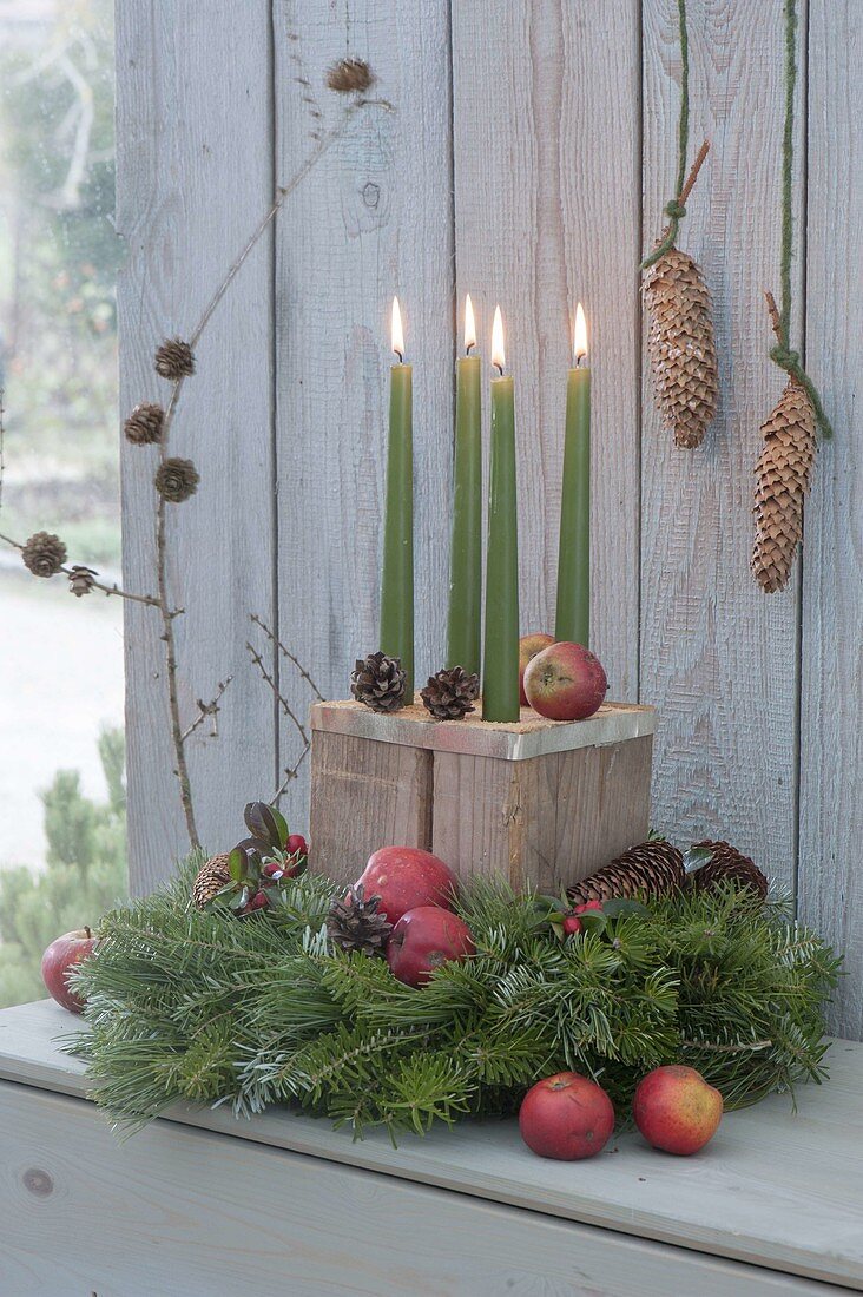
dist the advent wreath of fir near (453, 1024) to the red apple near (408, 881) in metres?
0.10 metres
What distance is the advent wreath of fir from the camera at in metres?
1.28 metres
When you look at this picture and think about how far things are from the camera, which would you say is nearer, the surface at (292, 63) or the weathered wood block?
the weathered wood block
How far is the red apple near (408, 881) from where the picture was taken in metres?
1.33 metres
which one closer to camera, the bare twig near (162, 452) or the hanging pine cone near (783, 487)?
the hanging pine cone
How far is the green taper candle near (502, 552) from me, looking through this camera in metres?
1.36 metres
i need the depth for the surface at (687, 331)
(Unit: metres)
1.47 metres
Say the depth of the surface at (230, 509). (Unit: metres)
1.78 metres
